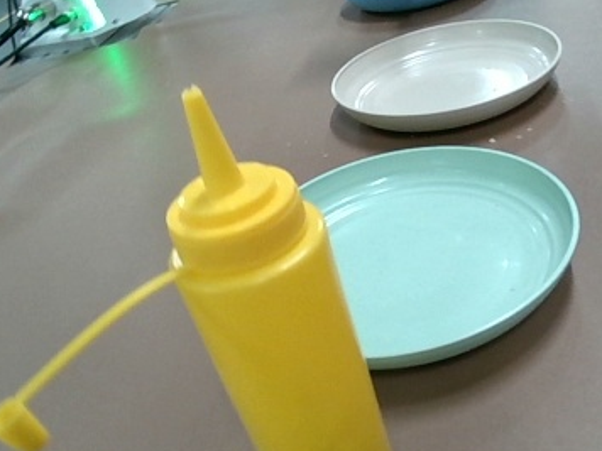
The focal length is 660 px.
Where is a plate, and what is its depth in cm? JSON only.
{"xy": [443, 76], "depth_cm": 57.0}
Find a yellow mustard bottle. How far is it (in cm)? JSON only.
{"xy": [252, 259], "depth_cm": 17.2}
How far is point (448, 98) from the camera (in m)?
0.539
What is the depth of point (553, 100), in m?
0.520
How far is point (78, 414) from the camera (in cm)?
35.0
